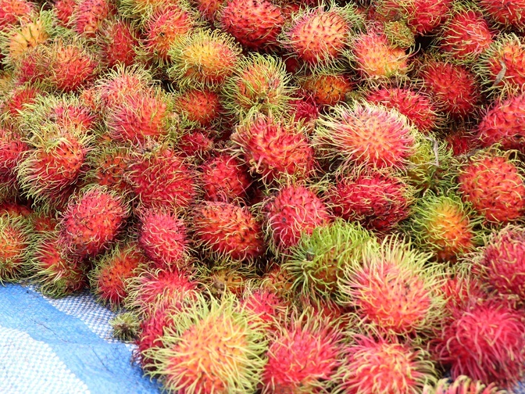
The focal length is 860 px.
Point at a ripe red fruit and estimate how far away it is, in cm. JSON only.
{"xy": [488, 342], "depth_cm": 42.8}
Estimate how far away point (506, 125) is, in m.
0.51
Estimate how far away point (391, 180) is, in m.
0.51
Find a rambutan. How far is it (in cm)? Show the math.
Location: (366, 137)
Edge pixels: (316, 131), (416, 141)
Apparent size = sqrt((416 - 316)^2 + (141 - 131)^2) = 100 px
Physical size ≈ 5.9 cm
Depth = focal length * physical size / apparent size = 860 * 5.9 / 100 = 50.7 cm
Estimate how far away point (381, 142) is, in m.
0.51
